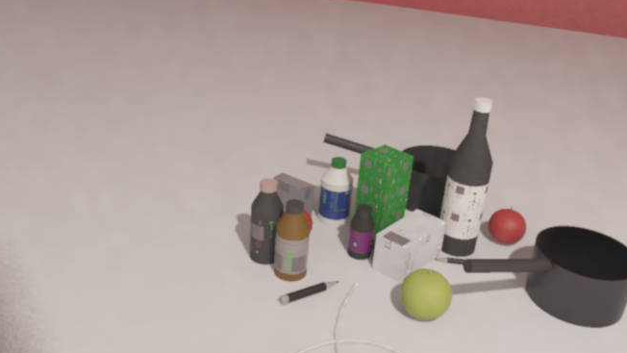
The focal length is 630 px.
Say the depth of the box @ [384, 185]. Use centimeters. No need to be exact.
Answer:
about 113 cm
camera to the pot @ [570, 288] distance pls
Use centimeters. No need to be exact.
Answer:
about 101 cm
The pot @ [570, 288] and the box @ [384, 185]: distance, in centimeters? No need to be exact.
Answer:
about 35 cm
which is deeper the bottle @ [467, 185] or pixel [427, 171]
Answer:
pixel [427, 171]
i need the depth for pixel [324, 54]
Use centimeters. No need to be exact.
Answer:
about 242 cm
How far from the camera would you say pixel [604, 293] is, in centimeters? No need to be exact.
Answer:
about 100 cm
Is pixel [135, 33] or is pixel [550, 230] the farther one from the camera?
Answer:
pixel [135, 33]
Pixel [403, 189]: more than 50 cm from the lens or not?
Answer:
yes
